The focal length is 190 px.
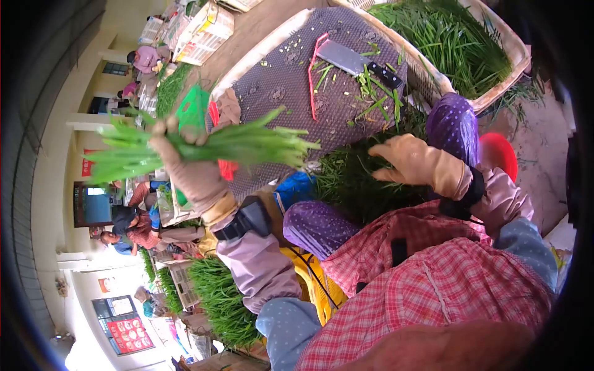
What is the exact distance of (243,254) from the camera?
0.28 m

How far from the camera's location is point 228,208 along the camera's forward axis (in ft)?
0.93

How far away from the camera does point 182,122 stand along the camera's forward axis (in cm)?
116.9

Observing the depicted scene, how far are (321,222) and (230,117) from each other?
1.550 ft

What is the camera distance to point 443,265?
0.17 metres

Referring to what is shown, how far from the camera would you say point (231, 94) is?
0.67m

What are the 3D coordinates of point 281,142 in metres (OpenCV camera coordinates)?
(-0.016, -0.065, 0.313)

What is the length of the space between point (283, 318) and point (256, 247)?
12.4cm

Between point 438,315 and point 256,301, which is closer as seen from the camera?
point 438,315

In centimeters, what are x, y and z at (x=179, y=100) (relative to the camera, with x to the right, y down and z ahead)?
(-141.4, -103.1, 196.3)

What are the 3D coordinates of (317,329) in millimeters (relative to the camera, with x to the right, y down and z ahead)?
(40, 218, 217)

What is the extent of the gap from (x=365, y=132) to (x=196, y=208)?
392 mm

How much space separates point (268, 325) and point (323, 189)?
0.68 m

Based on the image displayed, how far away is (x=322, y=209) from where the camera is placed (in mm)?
504

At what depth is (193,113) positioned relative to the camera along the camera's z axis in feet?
3.88

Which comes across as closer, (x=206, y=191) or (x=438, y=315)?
(x=438, y=315)

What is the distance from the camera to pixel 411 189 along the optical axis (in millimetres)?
485

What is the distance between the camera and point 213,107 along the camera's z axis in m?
0.72

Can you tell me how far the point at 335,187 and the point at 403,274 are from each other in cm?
56.6

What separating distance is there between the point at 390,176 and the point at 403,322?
9.78 inches
